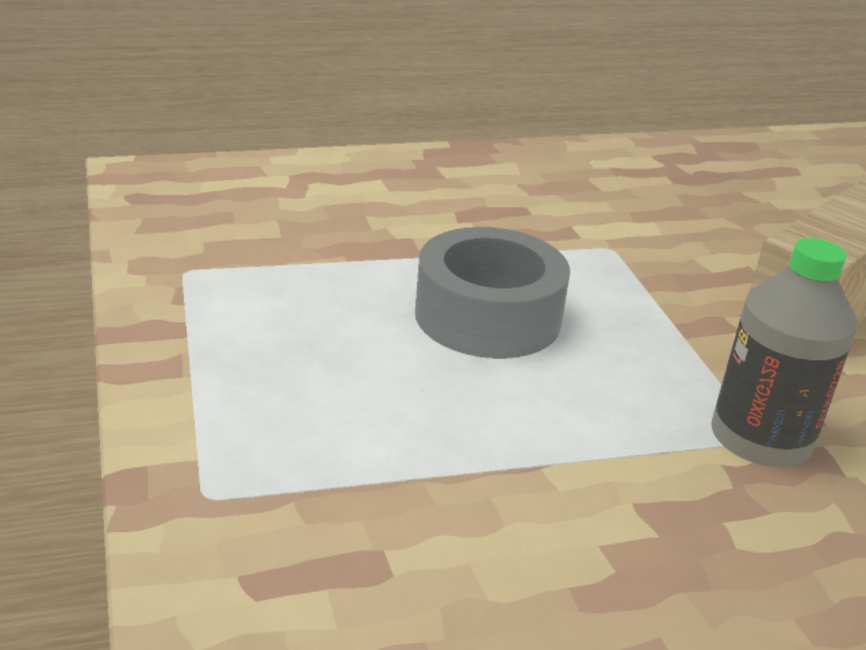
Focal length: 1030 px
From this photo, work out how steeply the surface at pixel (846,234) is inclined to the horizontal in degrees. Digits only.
0
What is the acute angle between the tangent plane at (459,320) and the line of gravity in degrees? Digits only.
0
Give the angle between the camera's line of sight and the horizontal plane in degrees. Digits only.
33
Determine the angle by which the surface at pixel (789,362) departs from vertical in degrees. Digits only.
0
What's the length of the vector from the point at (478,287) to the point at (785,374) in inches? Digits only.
8.6
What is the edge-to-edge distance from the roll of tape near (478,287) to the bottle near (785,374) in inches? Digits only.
5.1
